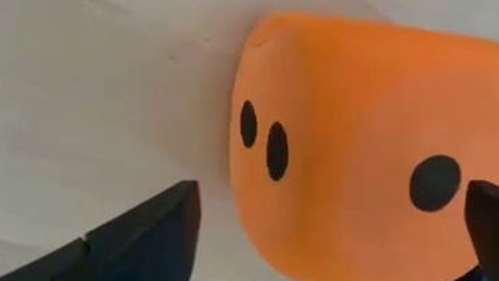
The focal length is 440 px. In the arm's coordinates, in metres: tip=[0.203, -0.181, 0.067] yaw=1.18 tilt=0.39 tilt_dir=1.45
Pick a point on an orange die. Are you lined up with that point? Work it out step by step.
Orange die: at (383, 112)
Where the gripper would land: (328, 189)
Offset right in the picture ≈ 0.014 m
Offset up in the picture ≈ 0.020 m
Picture right, in the arm's axes = (cos(yaw), sin(yaw)) = (cos(1.18), sin(1.18)) = (0.381, 0.925)
Picture up, in the arm's axes = (-sin(yaw), cos(yaw)) = (-0.925, 0.381)
Move = offset right × picture right + offset up × picture up = 0.014 × (0.381, 0.925) + 0.020 × (-0.925, 0.381) = (-0.013, 0.021) m
Target = tip + move = (0.203, -0.181) + (-0.013, 0.021) = (0.190, -0.160) m
Length of the move = √((-0.013)² + 0.021²) = 0.025 m
Lined up (within 0.02 m)? 0.025 ≥ 0.02, so no
